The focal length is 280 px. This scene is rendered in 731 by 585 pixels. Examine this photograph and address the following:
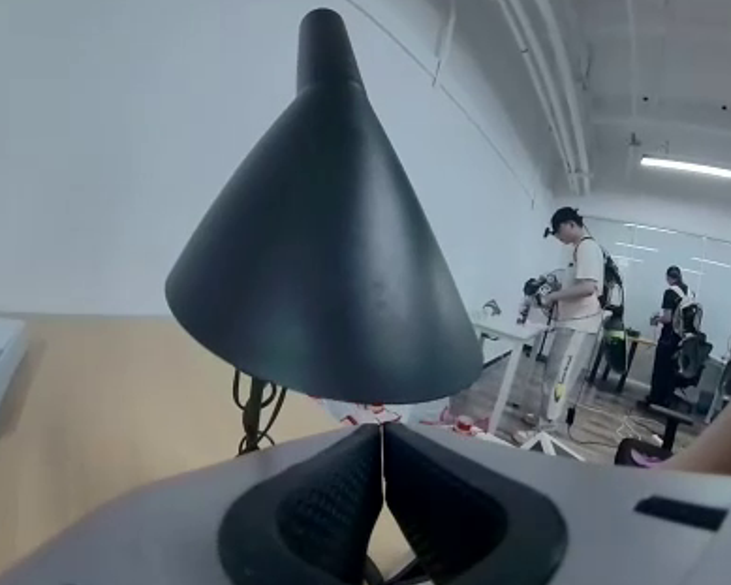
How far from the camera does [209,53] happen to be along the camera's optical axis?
0.651m

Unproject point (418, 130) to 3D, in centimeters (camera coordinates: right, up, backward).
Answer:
(28.4, 87.9, -138.6)

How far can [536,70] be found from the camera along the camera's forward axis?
1.597 m

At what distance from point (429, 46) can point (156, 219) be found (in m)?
1.640

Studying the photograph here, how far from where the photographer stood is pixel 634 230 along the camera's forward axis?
3.206 meters

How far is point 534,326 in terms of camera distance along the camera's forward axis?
1991mm

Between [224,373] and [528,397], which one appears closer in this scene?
[224,373]

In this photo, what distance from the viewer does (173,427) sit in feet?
1.192

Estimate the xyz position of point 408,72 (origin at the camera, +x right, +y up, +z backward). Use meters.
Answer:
(0.219, 1.140, -1.222)

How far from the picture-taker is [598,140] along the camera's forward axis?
322.1 cm

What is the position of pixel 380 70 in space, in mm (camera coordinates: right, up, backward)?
(64, 1034, -1103)

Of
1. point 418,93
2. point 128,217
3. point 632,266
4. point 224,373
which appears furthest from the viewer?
point 632,266

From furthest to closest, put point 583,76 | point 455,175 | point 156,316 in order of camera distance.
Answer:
point 583,76 → point 455,175 → point 156,316

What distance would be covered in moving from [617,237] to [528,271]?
66.75 inches

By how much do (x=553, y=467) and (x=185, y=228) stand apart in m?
0.969

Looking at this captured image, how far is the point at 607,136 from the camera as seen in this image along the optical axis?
9.972 ft

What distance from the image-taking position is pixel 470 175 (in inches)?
73.48

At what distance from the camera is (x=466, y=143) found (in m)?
1.749

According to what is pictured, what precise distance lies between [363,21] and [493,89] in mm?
1426

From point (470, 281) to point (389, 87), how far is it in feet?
5.115

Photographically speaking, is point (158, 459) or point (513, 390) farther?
point (513, 390)

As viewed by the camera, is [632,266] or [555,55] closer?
[555,55]

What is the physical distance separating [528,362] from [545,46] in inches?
133.83
